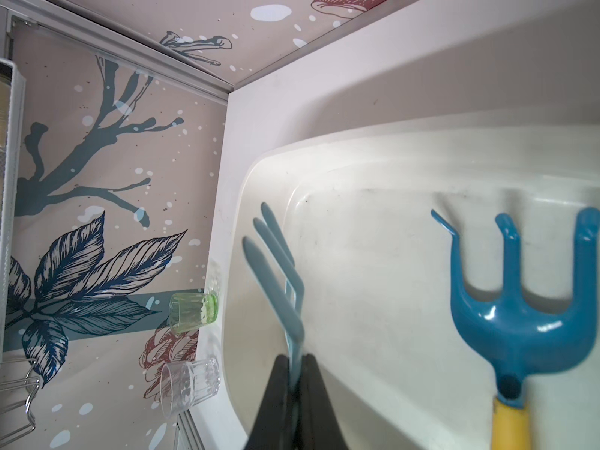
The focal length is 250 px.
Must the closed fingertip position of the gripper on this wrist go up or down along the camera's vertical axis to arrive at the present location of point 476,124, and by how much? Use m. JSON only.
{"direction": "up", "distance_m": 0.095}

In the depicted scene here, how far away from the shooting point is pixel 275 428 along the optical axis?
0.206 feet

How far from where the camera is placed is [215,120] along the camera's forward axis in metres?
0.60

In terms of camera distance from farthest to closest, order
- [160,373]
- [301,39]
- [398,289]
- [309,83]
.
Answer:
1. [160,373]
2. [301,39]
3. [309,83]
4. [398,289]

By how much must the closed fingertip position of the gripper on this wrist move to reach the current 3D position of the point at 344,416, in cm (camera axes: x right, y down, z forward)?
(4.9, 13.6, 17.1)

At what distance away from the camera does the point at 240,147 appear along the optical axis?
0.48 meters

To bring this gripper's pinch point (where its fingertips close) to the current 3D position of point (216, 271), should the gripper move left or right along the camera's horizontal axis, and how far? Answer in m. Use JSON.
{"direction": "left", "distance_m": 0.179}

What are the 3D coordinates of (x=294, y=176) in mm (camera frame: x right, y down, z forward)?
(-7, -55, 303)

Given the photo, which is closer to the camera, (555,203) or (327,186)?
(555,203)

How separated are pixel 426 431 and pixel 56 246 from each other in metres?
0.63

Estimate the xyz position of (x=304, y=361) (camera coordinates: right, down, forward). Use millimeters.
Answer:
(2, 44, 88)

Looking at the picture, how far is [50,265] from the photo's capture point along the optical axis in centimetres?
46.5

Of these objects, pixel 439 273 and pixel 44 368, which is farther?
pixel 44 368

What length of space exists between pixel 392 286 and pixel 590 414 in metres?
0.13

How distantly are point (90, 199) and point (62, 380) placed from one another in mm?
353

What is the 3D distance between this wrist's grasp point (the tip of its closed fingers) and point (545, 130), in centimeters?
14.0

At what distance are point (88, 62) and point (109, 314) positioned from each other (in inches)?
18.39

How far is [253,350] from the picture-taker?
1.107 ft

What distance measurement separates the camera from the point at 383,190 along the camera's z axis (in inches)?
9.76

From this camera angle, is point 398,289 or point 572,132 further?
point 398,289

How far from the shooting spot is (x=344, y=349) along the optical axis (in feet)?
0.89

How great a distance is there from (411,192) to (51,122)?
594mm

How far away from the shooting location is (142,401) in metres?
0.61

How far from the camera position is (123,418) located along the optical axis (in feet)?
1.94

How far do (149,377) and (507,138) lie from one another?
0.78 m

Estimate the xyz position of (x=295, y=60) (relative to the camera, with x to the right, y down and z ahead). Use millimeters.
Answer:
(-7, -229, 375)

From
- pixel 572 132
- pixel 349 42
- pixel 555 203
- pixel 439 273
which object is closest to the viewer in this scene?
pixel 572 132
